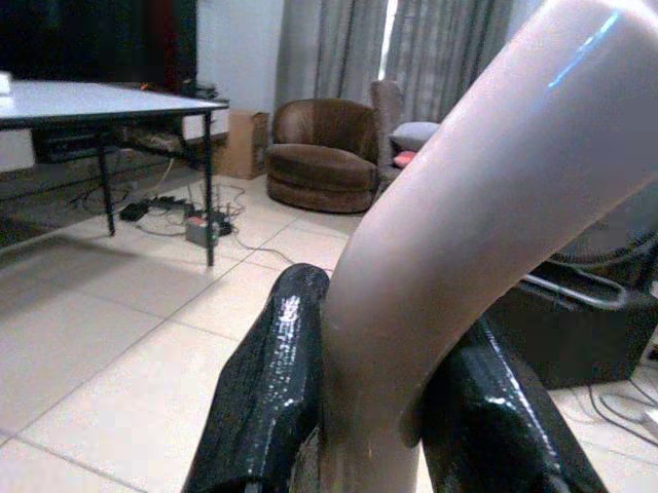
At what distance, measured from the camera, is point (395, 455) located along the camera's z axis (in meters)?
0.073

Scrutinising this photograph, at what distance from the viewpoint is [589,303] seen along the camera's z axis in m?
1.071

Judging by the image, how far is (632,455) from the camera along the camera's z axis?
984 mm

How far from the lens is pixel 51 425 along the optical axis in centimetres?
91.0

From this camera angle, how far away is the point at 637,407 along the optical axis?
1.130 meters

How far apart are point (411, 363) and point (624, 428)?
4.348 ft

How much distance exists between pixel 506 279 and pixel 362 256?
0.070 feet

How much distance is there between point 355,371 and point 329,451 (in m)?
0.019

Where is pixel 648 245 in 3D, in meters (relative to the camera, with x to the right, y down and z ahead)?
(0.786, 0.010, 1.011)

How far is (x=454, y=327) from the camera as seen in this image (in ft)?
0.203

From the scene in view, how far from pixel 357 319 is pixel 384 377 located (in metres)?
0.010

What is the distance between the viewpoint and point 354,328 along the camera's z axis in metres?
0.064

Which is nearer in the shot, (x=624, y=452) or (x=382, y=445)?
(x=382, y=445)

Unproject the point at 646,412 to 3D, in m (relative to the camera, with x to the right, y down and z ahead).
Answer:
(0.849, 0.454, 1.102)

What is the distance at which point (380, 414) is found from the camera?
0.221 ft

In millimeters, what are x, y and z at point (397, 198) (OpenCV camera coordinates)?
(10, -6, 60)

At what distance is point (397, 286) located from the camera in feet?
0.197

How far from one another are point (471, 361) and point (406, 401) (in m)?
0.013

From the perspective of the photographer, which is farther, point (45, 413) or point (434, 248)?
point (45, 413)

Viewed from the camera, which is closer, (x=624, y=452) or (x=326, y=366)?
(x=326, y=366)
